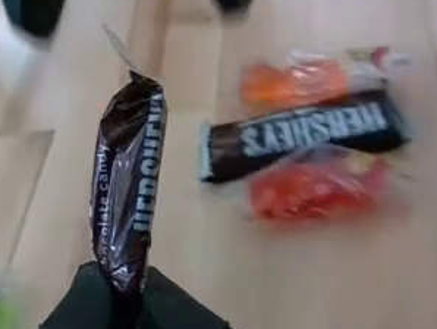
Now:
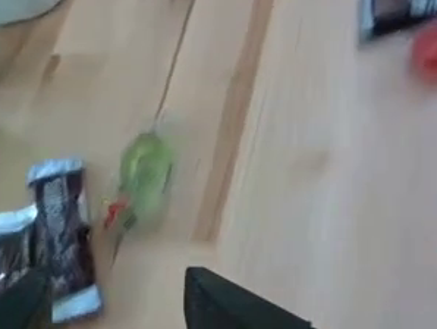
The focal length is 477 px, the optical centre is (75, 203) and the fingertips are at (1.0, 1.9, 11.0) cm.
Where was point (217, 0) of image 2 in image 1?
[71, 144]
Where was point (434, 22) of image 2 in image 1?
[268, 170]
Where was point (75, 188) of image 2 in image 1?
out of view
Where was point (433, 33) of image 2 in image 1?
[265, 182]
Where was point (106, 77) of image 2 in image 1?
out of view
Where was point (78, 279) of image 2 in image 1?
out of view
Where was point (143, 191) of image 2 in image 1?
out of view
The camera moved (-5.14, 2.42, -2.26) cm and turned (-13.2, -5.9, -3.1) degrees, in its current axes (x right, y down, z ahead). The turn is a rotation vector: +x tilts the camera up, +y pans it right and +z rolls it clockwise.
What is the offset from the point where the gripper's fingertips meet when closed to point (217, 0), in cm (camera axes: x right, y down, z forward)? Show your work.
Match in image 1: (71, 144)
Lens distortion: small
Without the rotation = (71, 144) rotated by (13.2, 5.9, 3.1) degrees = (128, 28)
Shift in x = 128 - 217 = -89 px
Pixels from centre = 128 - 75 = 53 px
Depth = (focal length · move right - pixels from centre · move ahead) / shift = (477 · (-5.14) - 53 · (-2.26)) / (-89) = (-2451.78 - (-119.78)) / (-89) = -2332 / (-89) = 26.2 cm
Right of the camera = (x - centre x) · depth / focal length = (217 - 75) · 26.2 / 477 = 7.8 cm
Down from the camera = (y - centre y) · depth / focal length = (0 - 203) · 26.2 / 477 = -11.2 cm
From the fingertips = (right, down, depth) - fingertips = (7.8, -11.2, 26.2) - (1.0, 1.9, 11.0) = (6.8, -13.1, 15.2) cm
Between the fingers? no
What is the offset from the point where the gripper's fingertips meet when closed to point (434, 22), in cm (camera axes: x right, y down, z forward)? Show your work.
Match in image 1: (268, 170)
Lens distortion: small
Without the rotation = (268, 170) rotated by (13.2, 5.9, 3.1) degrees = (343, 64)
Shift in x = 343 - 434 = -91 px
Pixels from centre = 343 - 75 = 268 px
Depth = (focal length · move right - pixels from centre · move ahead) / shift = (477 · (-5.14) - 268 · (-2.26)) / (-91) = (-2451.78 - (-605.68)) / (-91) = -1846.1 / (-91) = 20.3 cm
Right of the camera ≈ 15.5 cm
Down from the camera ≈ -7.8 cm
From the fingertips = (right, down, depth) - fingertips = (15.5, -7.8, 20.3) - (1.0, 1.9, 11.0) = (14.5, -9.7, 9.3) cm
Between the fingers? no
